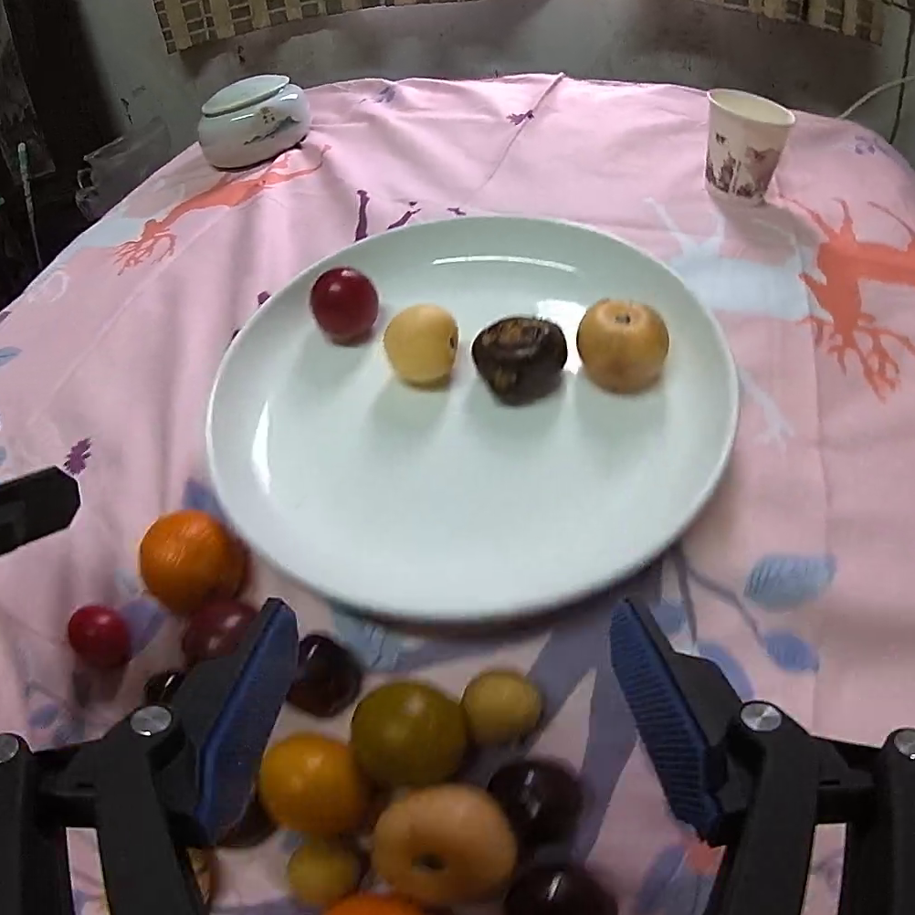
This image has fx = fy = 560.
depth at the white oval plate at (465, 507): 9 inches
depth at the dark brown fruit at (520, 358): 10 inches
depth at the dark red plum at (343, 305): 11 inches
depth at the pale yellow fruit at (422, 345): 11 inches
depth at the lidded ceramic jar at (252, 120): 20 inches
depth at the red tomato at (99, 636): 8 inches
